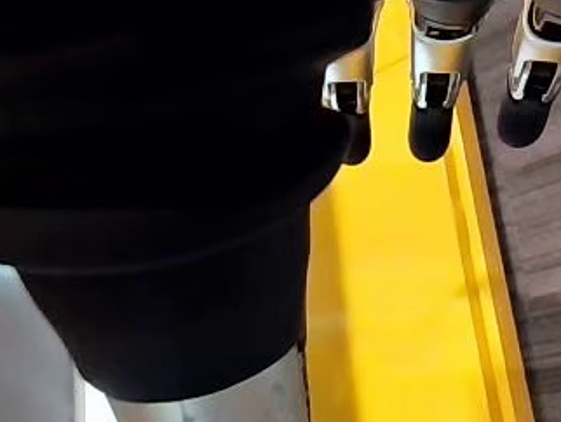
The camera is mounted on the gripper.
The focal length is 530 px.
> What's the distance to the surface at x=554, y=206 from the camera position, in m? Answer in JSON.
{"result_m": 0.604}
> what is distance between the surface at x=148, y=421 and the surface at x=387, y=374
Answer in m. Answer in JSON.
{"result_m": 0.425}
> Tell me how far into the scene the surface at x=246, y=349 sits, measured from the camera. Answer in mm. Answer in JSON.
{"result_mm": 62}
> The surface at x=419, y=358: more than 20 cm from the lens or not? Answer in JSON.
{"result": true}
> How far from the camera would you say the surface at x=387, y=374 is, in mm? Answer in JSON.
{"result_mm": 453}
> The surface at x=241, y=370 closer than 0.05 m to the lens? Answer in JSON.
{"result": false}
